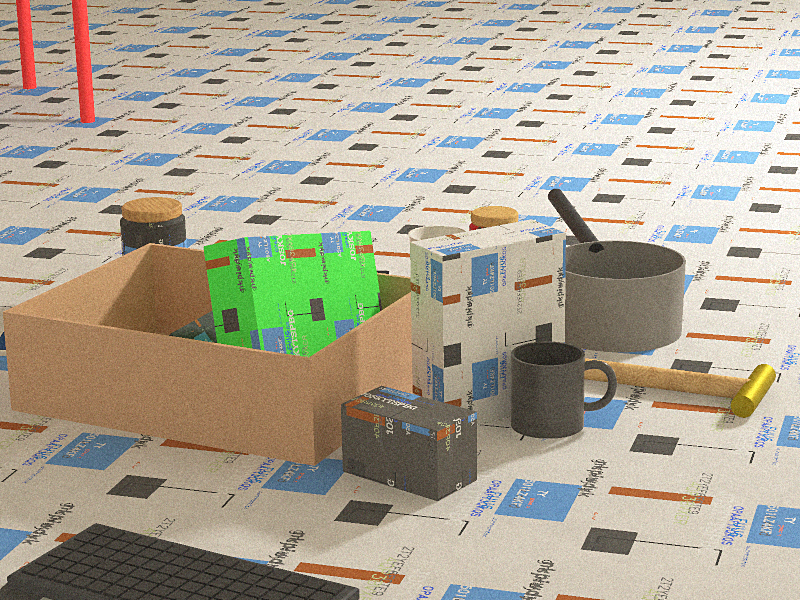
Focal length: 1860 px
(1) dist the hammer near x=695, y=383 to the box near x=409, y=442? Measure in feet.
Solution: 1.4 feet
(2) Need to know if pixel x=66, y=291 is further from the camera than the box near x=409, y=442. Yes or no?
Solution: yes
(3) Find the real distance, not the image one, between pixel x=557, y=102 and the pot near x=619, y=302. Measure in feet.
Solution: 4.8 feet
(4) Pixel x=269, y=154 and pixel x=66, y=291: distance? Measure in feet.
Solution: 3.8 feet
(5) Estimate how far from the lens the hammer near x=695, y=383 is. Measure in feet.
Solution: 7.0 feet
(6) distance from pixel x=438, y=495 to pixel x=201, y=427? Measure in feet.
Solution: 1.0 feet
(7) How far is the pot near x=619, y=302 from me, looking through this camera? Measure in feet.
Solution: 7.5 feet
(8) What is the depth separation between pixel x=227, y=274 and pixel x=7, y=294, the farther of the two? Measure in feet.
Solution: 1.7 feet
